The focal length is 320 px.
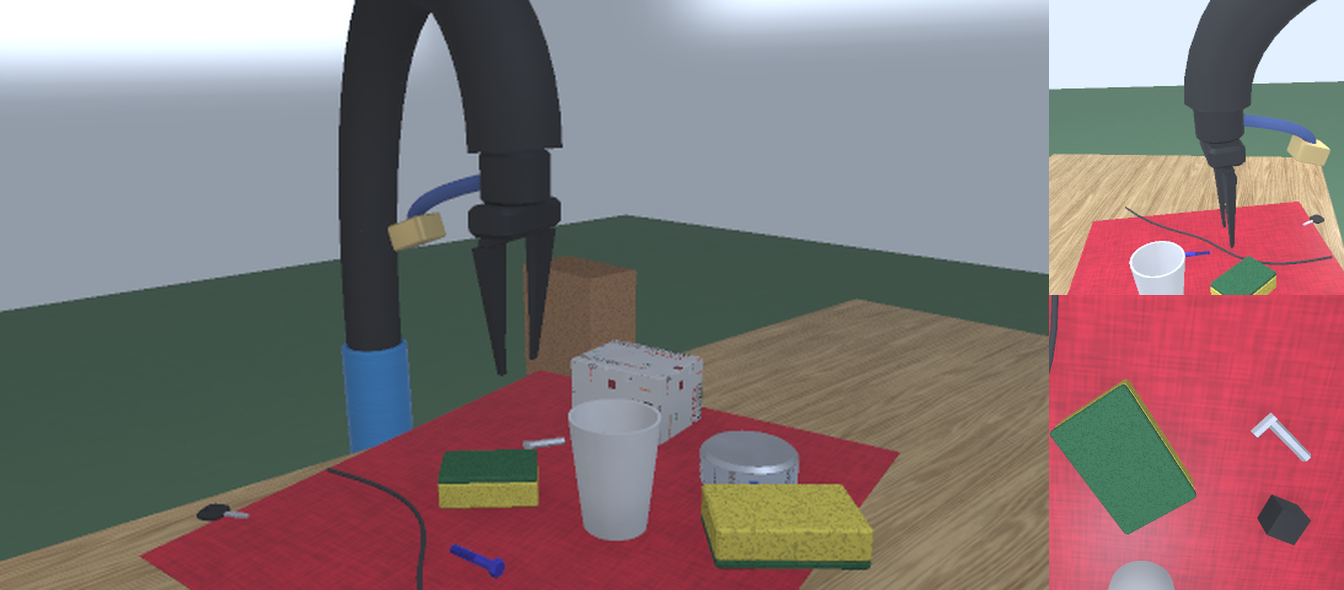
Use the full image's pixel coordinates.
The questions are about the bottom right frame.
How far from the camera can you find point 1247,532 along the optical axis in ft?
0.851

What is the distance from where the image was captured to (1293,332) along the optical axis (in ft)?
0.707

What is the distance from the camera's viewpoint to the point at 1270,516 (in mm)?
241

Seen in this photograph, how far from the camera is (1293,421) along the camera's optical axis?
23.5cm

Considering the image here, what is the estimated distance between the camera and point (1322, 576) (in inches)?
11.05

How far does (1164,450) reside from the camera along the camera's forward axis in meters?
0.197

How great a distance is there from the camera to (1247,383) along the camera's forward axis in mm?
222

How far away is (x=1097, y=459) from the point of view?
194 millimetres

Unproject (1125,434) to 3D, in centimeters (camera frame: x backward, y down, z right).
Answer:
(-19.1, -0.5, -4.3)

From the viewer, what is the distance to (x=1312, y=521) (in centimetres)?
26.3
